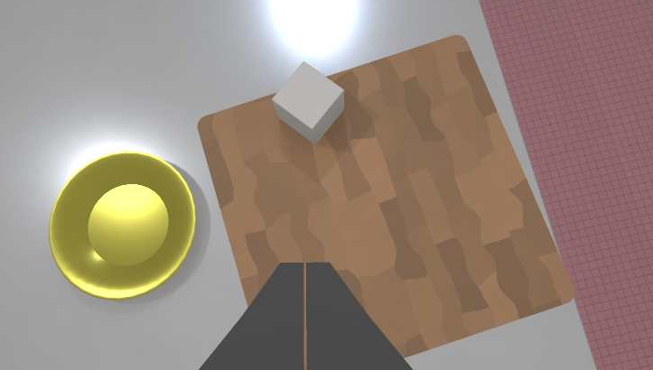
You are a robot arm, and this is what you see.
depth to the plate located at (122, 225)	43 centimetres
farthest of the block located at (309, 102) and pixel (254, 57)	pixel (254, 57)
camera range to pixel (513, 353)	39 centimetres
